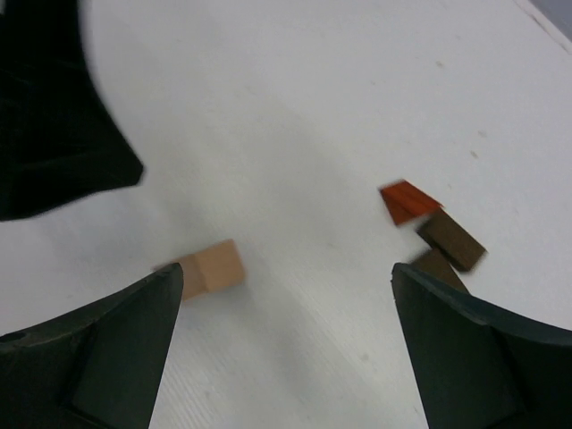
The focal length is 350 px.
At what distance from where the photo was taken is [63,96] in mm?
144

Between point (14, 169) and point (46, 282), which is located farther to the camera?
point (46, 282)

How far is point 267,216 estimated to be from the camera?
0.31m

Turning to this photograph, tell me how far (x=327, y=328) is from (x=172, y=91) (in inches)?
10.33

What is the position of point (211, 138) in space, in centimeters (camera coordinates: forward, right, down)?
(32.6, -7.6, -7.6)

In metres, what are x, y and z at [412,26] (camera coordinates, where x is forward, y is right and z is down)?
(0.382, 0.131, -0.213)

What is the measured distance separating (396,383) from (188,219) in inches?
8.99

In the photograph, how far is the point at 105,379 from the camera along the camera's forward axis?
0.09m

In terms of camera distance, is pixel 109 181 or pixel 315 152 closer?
pixel 109 181

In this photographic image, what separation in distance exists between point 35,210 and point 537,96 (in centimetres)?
45.6

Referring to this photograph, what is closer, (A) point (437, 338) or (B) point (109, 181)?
(A) point (437, 338)

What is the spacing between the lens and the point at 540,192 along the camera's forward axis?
348 millimetres

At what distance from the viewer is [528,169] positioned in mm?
351

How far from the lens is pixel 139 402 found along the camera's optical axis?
0.10 metres

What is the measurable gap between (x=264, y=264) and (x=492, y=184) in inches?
9.31

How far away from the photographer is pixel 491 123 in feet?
1.18

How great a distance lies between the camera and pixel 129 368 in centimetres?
9.8

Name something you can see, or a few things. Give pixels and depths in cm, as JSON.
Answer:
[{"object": "reddish-brown wedge", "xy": [407, 200], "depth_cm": 31.7}]
